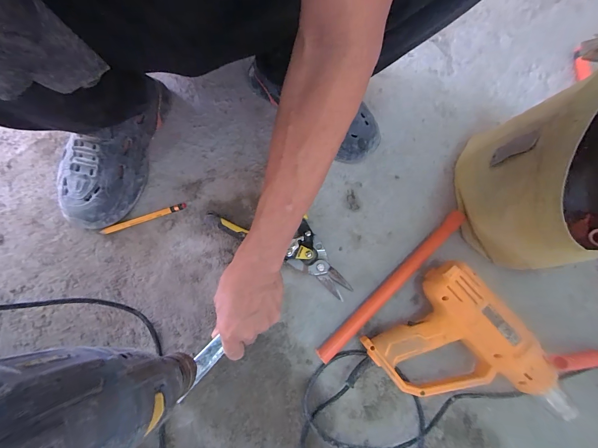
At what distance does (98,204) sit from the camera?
40.3 cm

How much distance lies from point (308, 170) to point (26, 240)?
0.461 meters

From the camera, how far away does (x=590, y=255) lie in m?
0.238

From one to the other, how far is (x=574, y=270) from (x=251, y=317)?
53.4cm

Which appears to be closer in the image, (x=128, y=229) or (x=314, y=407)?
(x=314, y=407)

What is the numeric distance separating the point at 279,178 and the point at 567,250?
27.4 cm

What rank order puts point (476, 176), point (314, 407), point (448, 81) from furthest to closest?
point (448, 81)
point (476, 176)
point (314, 407)

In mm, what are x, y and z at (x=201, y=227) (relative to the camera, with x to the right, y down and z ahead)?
(-154, 5, 437)

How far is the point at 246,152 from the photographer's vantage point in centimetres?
47.9

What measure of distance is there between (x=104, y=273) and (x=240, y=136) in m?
0.306

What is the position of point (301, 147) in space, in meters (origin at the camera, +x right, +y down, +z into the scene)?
(0.002, -0.070, 0.254)

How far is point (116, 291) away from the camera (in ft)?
1.344

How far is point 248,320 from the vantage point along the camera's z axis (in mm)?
330

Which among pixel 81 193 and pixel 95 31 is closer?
pixel 95 31

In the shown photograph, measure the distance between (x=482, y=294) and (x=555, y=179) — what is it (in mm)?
176

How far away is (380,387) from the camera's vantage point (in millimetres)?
396

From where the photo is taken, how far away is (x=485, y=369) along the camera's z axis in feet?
1.216

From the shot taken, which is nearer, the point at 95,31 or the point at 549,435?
the point at 95,31

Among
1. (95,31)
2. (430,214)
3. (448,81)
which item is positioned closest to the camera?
(95,31)

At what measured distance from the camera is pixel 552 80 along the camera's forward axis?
1.853ft

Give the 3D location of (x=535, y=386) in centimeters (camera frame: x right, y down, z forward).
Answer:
(31.3, 21.6, 36.8)

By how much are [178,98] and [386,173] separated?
39.8 centimetres

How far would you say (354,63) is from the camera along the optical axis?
0.698 ft
